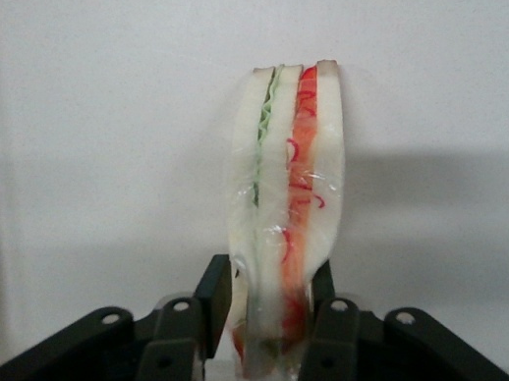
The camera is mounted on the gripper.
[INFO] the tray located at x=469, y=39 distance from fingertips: 0.160 m
